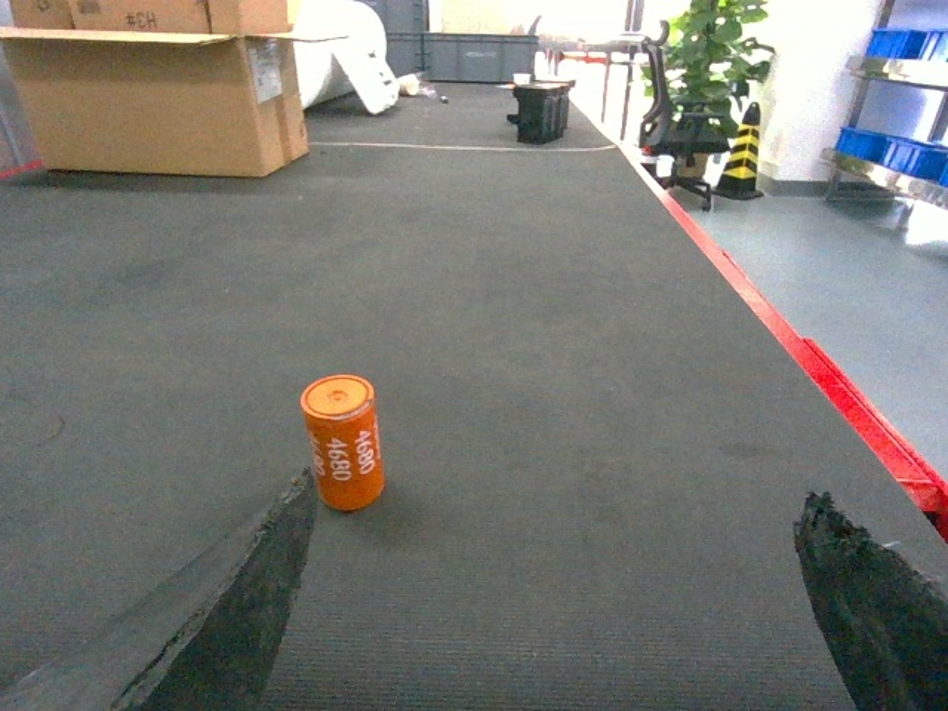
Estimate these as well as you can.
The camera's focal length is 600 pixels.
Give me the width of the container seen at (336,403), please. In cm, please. Approx. 4.0 centimeters.
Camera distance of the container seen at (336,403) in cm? Approx. 36.7 centimeters.
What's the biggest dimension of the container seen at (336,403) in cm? Approx. 9.0 centimeters.
